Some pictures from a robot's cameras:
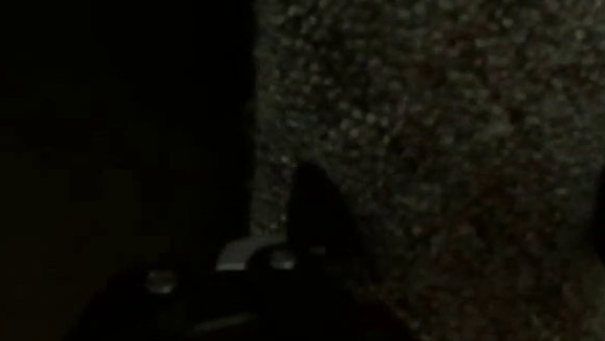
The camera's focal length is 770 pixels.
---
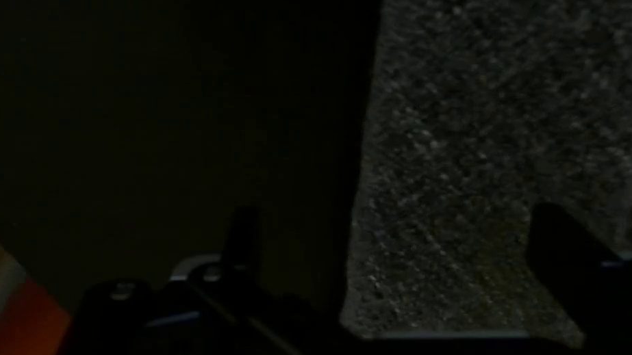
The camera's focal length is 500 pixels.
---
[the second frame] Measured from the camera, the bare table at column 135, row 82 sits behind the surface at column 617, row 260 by 7.5 cm.
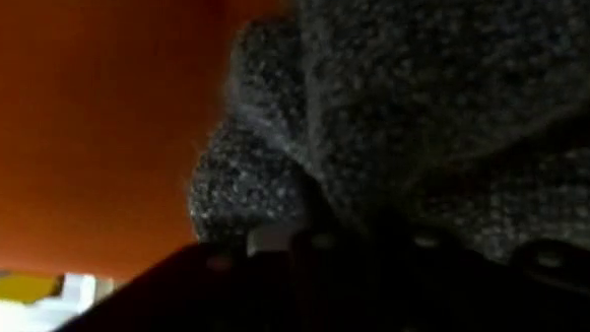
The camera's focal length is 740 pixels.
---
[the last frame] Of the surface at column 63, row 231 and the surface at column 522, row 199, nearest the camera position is the surface at column 522, row 199.
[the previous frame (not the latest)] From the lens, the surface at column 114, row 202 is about 23.5 cm away.
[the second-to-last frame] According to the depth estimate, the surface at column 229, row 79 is 20.5 cm from the camera.
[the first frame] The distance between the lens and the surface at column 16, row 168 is 17.3 cm.
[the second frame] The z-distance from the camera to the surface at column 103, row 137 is 21.6 cm.
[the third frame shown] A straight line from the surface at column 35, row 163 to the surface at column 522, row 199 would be 39.1 cm long.
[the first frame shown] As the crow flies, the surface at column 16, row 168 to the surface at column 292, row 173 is 6.5 cm.
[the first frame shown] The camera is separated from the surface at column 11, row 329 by 18.9 cm.
